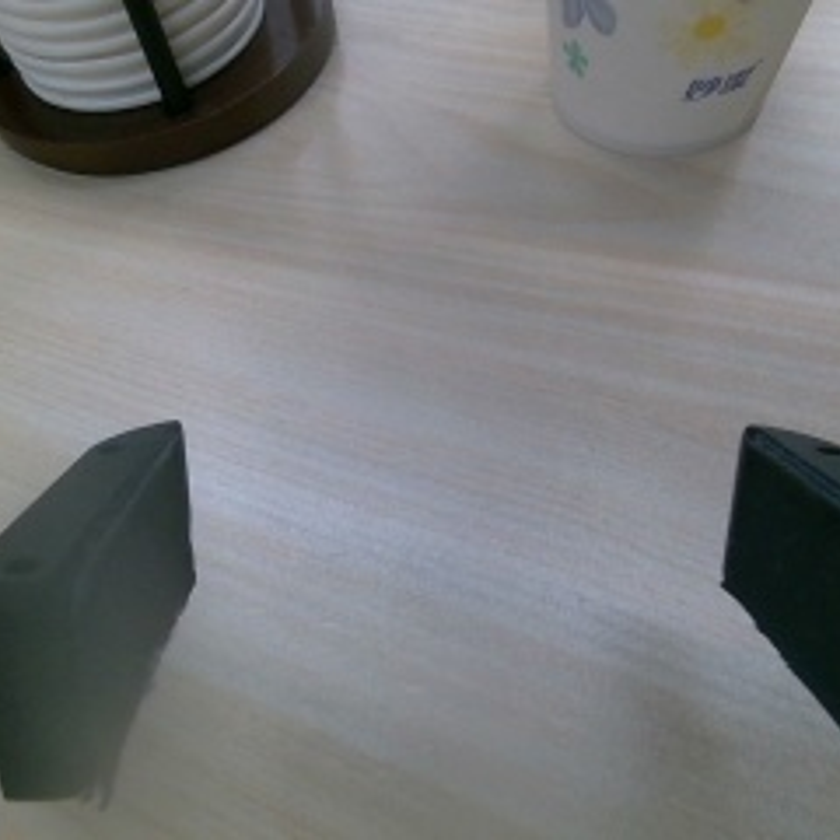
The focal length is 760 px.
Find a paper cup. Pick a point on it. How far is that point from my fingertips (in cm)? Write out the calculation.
Where the fingertips would meet: at (451, 463), depth ≈ 11.2 cm
Paper cup: at (666, 64), depth ≈ 15.8 cm
Forward = object depth − fingertip depth = 15.8 − 11.2 = 4.6 cm
Right of the fingertips ≈ 4.9 cm
Down from the fingertips ≈ -8.0 cm
Distance = √(forward² + right² + down²) = √(4.6² + 4.9² + (-8.0)²) = 10.4 cm
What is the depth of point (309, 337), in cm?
16.9
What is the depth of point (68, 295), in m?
0.185
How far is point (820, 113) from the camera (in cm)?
18.2
